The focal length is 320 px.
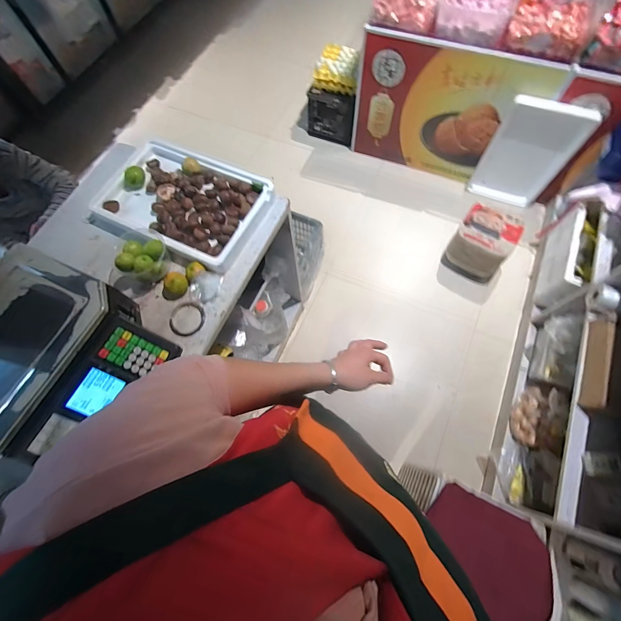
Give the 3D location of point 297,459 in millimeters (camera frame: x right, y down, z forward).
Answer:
(-11, 124, 265)

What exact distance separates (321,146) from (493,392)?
1.64 metres

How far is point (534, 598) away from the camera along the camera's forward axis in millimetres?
748

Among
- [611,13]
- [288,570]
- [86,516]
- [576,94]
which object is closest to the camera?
[86,516]

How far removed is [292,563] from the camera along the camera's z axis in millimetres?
196

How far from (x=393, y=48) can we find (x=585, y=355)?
4.866 feet

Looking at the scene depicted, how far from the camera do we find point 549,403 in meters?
1.19

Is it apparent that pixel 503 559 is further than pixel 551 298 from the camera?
No

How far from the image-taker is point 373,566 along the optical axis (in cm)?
23.0

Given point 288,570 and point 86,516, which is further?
point 288,570

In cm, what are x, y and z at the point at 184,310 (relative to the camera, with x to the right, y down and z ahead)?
(-31.5, 0.1, 79.4)

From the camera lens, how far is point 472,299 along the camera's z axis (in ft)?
5.33

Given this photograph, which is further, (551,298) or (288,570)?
(551,298)

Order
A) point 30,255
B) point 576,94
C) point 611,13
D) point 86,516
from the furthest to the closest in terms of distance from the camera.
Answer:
point 576,94
point 611,13
point 30,255
point 86,516

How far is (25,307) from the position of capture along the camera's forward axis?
64.1cm

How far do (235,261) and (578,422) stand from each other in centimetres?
114.0

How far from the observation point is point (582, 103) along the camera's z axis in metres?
1.34

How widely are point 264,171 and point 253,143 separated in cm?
18.1

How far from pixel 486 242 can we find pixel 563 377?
2.129ft

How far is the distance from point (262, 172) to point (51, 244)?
136.4 cm

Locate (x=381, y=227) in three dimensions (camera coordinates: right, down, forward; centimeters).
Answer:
(40.4, -47.5, 181.0)

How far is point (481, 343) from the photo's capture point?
5.034ft

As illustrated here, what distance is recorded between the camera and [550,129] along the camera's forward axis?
1526 millimetres
